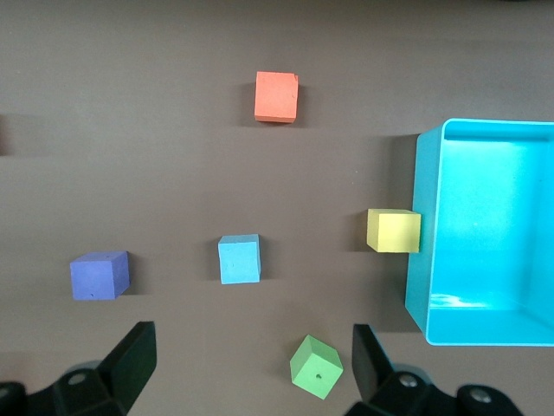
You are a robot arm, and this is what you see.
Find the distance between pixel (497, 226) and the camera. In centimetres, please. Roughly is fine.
The depth is 56 centimetres.
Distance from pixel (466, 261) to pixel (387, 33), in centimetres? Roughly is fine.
About 40 centimetres apart.
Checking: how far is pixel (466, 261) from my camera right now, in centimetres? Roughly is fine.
Looks like 57 centimetres.
